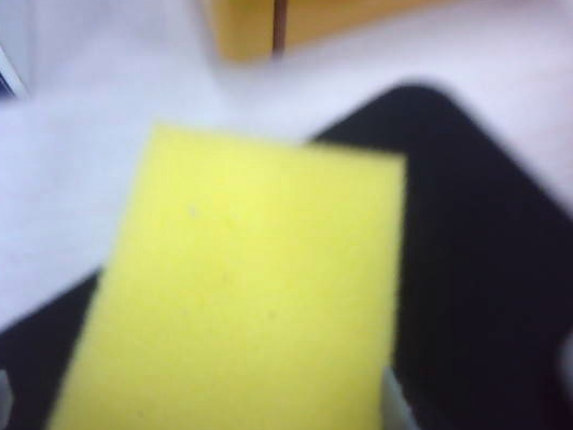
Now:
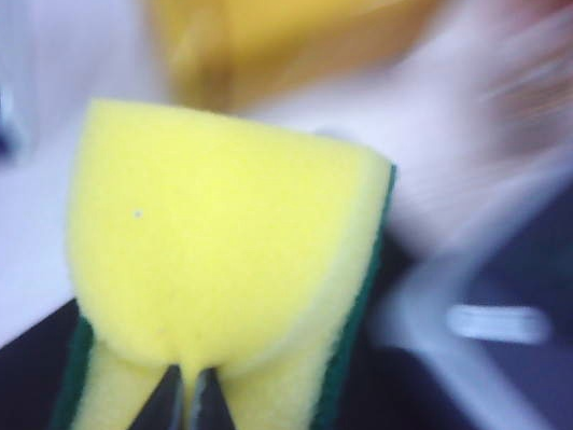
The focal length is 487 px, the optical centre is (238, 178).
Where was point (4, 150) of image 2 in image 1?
out of view
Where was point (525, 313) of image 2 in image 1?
out of view
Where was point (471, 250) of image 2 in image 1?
out of view
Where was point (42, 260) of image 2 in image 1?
[41, 236]
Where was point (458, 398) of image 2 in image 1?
out of view
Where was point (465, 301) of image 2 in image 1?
out of view
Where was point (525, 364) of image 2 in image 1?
out of view
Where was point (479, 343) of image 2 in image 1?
out of view
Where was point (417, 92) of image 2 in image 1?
out of view
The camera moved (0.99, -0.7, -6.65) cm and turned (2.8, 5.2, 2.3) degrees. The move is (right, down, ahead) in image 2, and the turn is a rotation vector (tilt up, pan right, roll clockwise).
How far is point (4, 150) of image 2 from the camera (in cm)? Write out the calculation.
Match in image 1: out of view, so can't triangulate
Depth: about 23.4 cm
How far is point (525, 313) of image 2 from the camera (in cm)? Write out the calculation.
Match in image 1: out of view, so can't triangulate
Depth: about 16.7 cm
